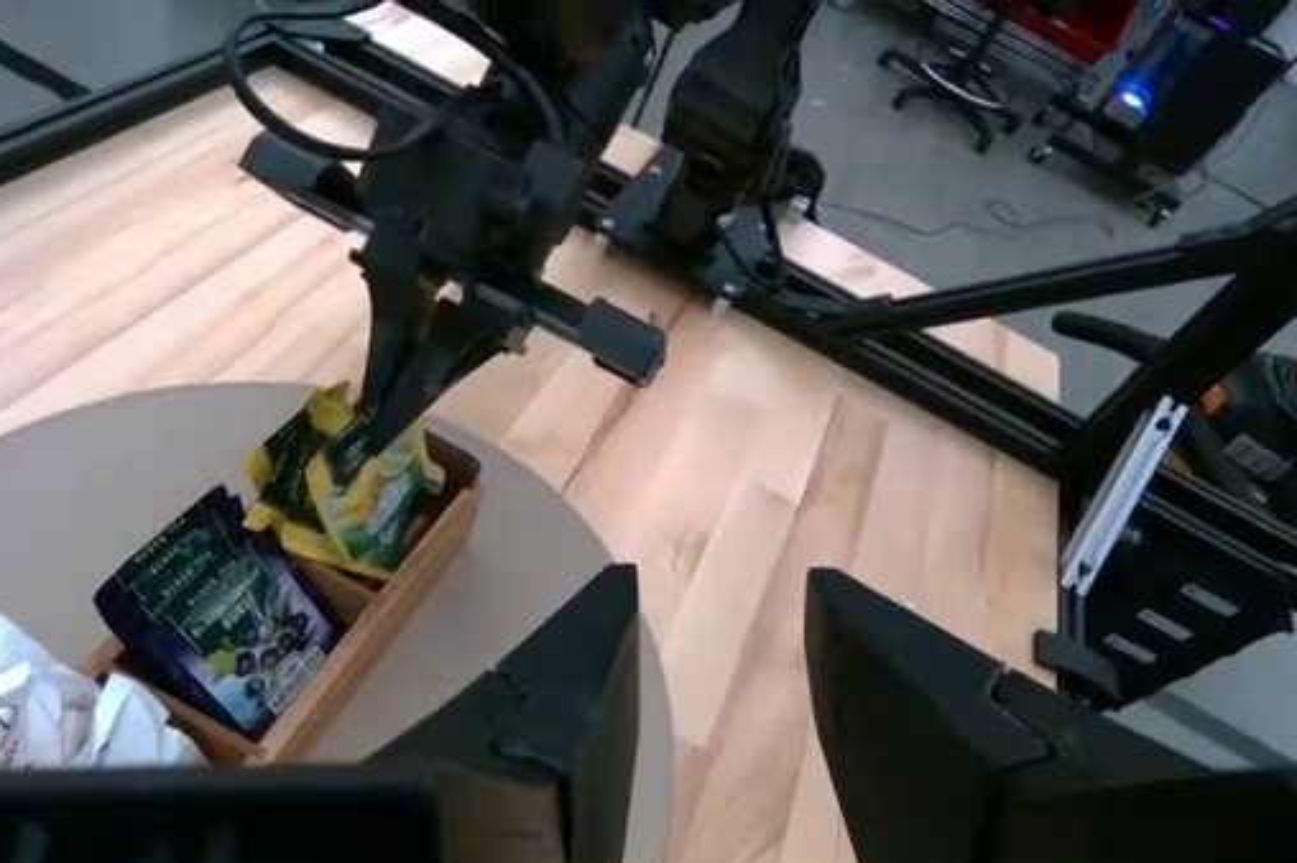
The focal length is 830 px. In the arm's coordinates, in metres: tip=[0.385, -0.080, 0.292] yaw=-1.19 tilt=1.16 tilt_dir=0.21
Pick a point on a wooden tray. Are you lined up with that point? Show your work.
Wooden tray: at (374, 611)
Where the gripper would land if lowered straight down: below the picture
Error right in the picture ≈ -0.045 m
Error up in the picture ≈ 0.140 m
Picture right, in the arm's axes = (cos(yaw), sin(yaw)) = (cos(-1.19), sin(-1.19)) = (0.372, -0.928)
Picture up, in the arm's axes = (-sin(yaw), cos(yaw)) = (0.928, 0.372)
Move = error right × picture right + error up × picture up = -0.045 × (0.372, -0.928) + 0.140 × (0.928, 0.372) = (0.113, 0.094) m
Target = tip + move = (0.385, -0.080) + (0.113, 0.094) = (0.498, 0.014) m
Length of the move = √(0.113² + 0.094²) = 0.147 m
Lined up (within 0.02 m)? 0.147 ≥ 0.02, so no
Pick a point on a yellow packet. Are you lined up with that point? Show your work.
Yellow packet: at (368, 486)
Where the gripper would land if lowered straight down: below the picture
Error right in the picture ≈ -0.063 m
Error up in the picture ≈ 0.197 m
Picture right, in the arm's axes = (cos(yaw), sin(yaw)) = (cos(-1.19), sin(-1.19)) = (0.372, -0.928)
Picture up, in the arm's axes = (-sin(yaw), cos(yaw)) = (0.928, 0.372)
Move = error right × picture right + error up × picture up = -0.063 × (0.372, -0.928) + 0.197 × (0.928, 0.372) = (0.159, 0.132) m
Target = tip + move = (0.385, -0.080) + (0.159, 0.132) = (0.544, 0.052) m
Length of the move = √(0.159² + 0.132²) = 0.207 m
Lined up (within 0.02 m)? 0.207 ≥ 0.02, so no
